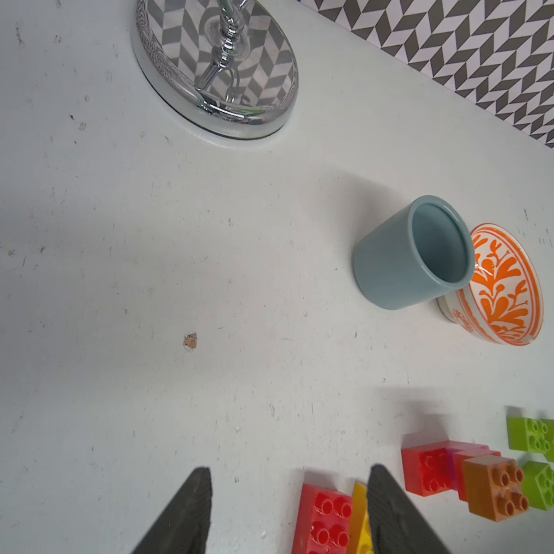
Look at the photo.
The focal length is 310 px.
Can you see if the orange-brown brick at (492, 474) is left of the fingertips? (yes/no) No.
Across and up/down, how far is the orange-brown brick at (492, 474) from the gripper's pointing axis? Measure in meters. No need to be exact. 0.15 meters right; 0.11 meters down.
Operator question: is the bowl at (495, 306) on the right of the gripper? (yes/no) Yes.
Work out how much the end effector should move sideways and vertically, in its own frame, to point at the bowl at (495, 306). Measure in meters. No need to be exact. 0.24 meters right; 0.07 meters down.
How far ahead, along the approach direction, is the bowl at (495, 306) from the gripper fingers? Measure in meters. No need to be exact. 0.24 meters.
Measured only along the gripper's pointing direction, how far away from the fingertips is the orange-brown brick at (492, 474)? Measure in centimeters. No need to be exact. 8 centimeters.
